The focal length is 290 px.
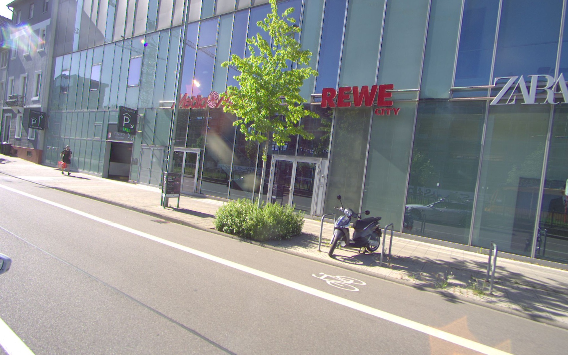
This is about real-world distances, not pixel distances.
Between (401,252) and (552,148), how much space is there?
5.11 meters

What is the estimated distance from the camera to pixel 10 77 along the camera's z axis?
30.1 metres

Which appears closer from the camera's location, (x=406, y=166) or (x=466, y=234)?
(x=466, y=234)

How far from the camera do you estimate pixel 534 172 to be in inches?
361

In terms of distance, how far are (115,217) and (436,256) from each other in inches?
357

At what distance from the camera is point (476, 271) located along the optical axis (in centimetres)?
684

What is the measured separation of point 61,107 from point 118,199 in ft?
61.0

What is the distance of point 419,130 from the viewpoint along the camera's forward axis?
9.86 m

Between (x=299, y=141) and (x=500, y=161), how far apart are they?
715cm

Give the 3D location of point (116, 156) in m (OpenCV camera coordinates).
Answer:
(-17.75, -2.91, 30.73)

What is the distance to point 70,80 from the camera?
23.6 metres

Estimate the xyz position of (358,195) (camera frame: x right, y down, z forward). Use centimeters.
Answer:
(276, 38, 1097)

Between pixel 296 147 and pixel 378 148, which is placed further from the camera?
pixel 296 147

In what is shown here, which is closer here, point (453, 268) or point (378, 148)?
point (453, 268)

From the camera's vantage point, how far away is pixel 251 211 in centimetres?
838

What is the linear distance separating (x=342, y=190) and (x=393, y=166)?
2.13 m

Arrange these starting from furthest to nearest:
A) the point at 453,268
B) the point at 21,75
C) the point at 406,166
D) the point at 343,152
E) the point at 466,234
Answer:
the point at 21,75
the point at 343,152
the point at 406,166
the point at 466,234
the point at 453,268

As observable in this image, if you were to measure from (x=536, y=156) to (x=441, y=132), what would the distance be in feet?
9.20

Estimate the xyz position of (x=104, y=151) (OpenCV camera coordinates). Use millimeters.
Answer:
(-12578, -2273, 20295)

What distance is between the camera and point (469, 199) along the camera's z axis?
904cm

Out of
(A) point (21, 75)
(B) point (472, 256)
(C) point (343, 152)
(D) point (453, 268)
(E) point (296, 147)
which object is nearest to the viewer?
(D) point (453, 268)

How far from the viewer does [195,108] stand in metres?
15.3

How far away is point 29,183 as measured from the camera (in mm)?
14150
